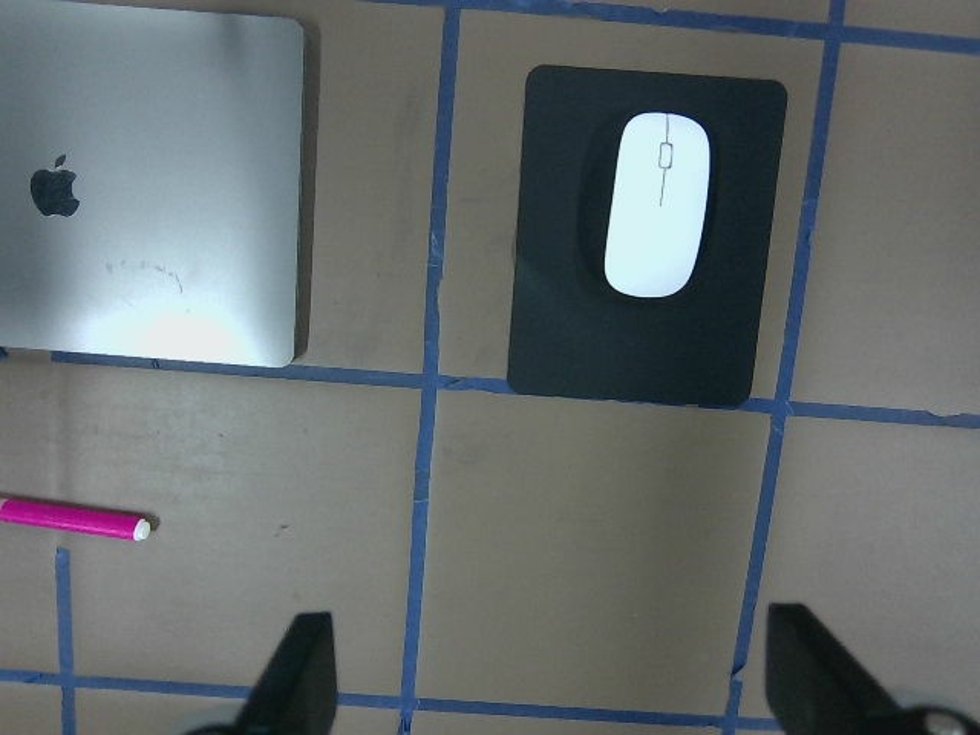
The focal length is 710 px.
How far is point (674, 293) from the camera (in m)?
0.467
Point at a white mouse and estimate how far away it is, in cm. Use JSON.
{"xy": [665, 152], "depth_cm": 43.3}
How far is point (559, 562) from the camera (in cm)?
50.0
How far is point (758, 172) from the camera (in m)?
0.454
